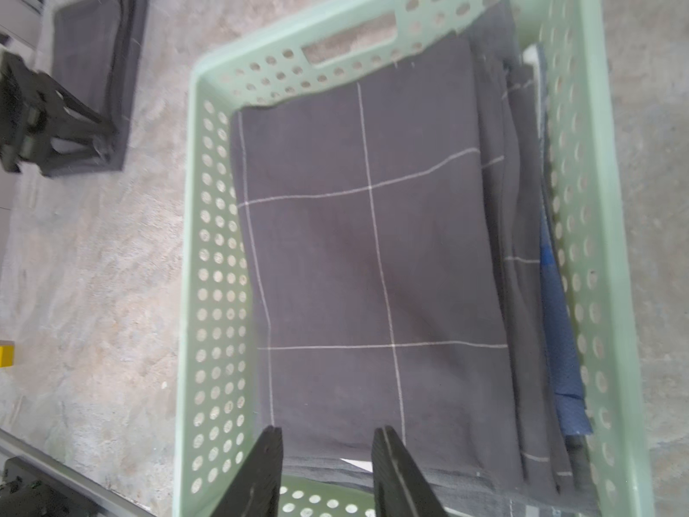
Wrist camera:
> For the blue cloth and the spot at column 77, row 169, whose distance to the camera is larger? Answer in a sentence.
The spot at column 77, row 169 lies farther out.
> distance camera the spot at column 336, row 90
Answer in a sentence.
That's 0.201 m.
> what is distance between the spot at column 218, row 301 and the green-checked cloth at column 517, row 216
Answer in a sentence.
I don't see the green-checked cloth anywhere in the frame.
